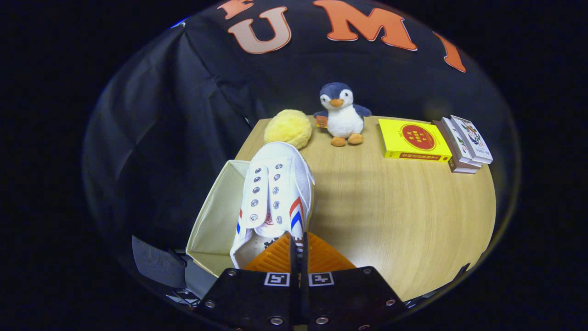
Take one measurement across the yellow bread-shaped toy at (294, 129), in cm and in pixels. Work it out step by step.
True span ~ 14.3 cm
Edges: (267, 124), (311, 132)
Span in pixels = sqrt((311 - 267)**2 + (132 - 124)**2) = 45 px
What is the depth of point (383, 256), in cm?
25.2
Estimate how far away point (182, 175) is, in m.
0.689
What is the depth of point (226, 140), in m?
0.875
